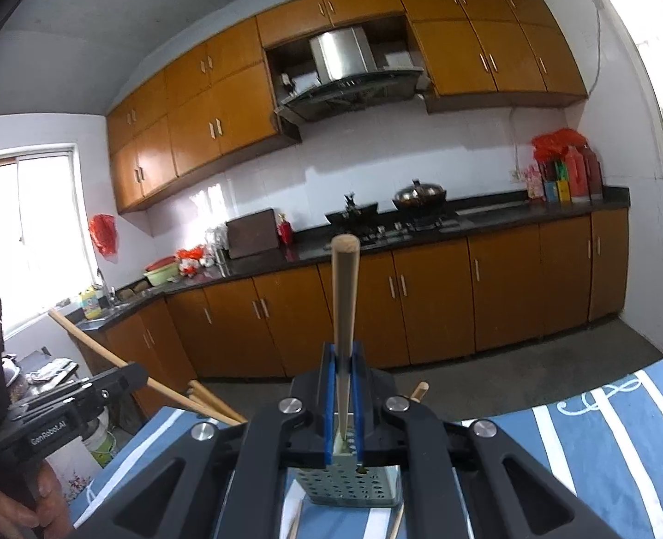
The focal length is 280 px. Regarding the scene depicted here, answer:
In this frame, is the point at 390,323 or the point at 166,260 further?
the point at 166,260

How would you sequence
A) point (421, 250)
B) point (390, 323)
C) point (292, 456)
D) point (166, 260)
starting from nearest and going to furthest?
point (292, 456), point (421, 250), point (390, 323), point (166, 260)

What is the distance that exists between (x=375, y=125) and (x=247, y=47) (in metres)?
1.01

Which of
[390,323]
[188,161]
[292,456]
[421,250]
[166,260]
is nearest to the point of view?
[292,456]

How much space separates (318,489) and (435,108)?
188.5 centimetres

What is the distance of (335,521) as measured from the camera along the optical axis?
26.7 centimetres

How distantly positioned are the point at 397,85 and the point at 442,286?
1.15 metres

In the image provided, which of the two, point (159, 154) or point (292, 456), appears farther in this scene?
point (159, 154)

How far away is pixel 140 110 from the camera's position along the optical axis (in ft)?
5.20

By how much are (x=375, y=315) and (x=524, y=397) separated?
88.1 centimetres

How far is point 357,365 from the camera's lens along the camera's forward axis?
0.337 ft

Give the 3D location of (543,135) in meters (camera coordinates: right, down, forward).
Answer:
(1.447, -0.952, 1.390)

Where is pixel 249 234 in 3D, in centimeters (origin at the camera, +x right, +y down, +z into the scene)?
(-59.7, -25.5, 199.7)

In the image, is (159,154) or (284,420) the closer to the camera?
(284,420)

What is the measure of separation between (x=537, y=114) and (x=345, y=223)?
64.00 inches

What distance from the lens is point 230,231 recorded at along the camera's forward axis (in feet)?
6.65

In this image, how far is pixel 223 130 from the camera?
1.52 metres

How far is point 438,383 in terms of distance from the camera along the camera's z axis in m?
1.33

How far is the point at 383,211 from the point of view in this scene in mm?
1824

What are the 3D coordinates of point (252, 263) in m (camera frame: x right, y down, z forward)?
(-0.487, -0.040, 1.698)

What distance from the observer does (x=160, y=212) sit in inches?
86.79

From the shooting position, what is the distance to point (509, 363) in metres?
1.27

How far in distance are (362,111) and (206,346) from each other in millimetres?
1888
